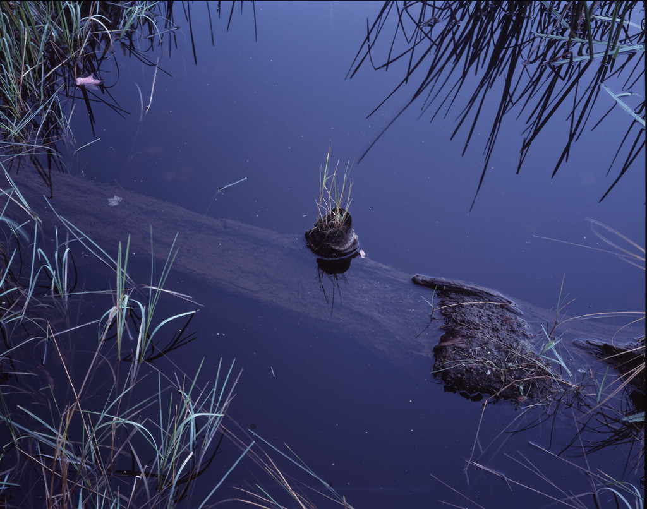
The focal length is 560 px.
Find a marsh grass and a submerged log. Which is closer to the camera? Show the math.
Marsh grass: pixel (333, 196), depth ≈ 238.5 cm
Submerged log: pixel (302, 295), depth ≈ 212.7 cm
Comparison: 212.7 < 238.5
Answer: submerged log
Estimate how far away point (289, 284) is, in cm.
215.7
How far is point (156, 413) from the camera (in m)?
1.76
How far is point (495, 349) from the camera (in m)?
1.98
